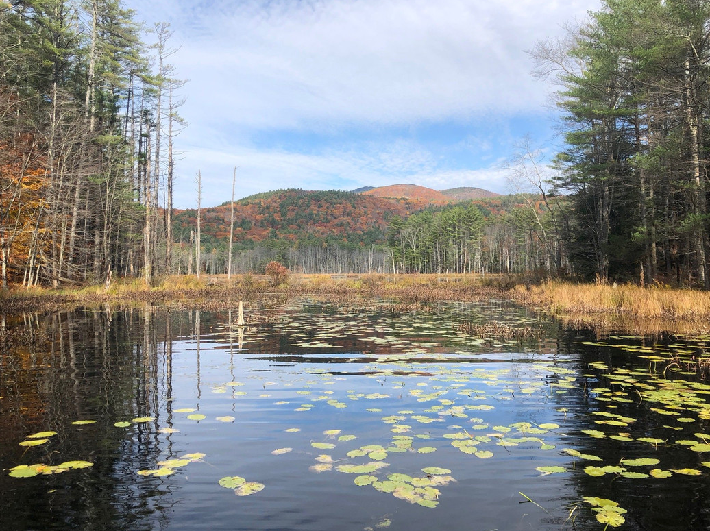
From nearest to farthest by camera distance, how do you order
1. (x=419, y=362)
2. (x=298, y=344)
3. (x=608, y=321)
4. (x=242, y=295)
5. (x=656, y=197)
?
(x=419, y=362) → (x=298, y=344) → (x=608, y=321) → (x=656, y=197) → (x=242, y=295)

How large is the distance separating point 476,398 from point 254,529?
370 centimetres

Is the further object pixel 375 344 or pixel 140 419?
pixel 375 344

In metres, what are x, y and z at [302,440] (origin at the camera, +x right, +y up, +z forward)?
(-0.50, -1.68, 4.27)

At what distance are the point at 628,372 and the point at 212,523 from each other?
6701 mm

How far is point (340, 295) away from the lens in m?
26.2

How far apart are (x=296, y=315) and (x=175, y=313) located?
4431mm

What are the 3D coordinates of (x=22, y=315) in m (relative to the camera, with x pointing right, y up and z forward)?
(-10.72, -1.62, 14.38)

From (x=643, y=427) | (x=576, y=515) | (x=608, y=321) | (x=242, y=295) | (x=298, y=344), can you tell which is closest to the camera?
(x=576, y=515)

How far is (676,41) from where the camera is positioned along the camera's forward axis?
17010 millimetres

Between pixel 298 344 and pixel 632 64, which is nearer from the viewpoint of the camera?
pixel 298 344

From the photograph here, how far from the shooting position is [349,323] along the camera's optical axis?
13.8 m

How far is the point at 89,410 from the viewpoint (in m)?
5.02

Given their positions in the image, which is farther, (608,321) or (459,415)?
(608,321)

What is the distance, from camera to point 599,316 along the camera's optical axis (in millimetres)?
15433

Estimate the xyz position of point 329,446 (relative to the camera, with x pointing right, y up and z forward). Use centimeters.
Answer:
(-23, -165, 407)

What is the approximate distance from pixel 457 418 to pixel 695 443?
7.01ft

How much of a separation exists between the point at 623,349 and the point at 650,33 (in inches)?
572

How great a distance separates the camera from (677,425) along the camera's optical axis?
15.0 feet

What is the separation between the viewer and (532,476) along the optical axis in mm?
3471

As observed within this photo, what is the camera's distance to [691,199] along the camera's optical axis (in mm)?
19104

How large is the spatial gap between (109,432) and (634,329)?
12452 millimetres

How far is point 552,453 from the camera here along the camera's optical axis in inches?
154
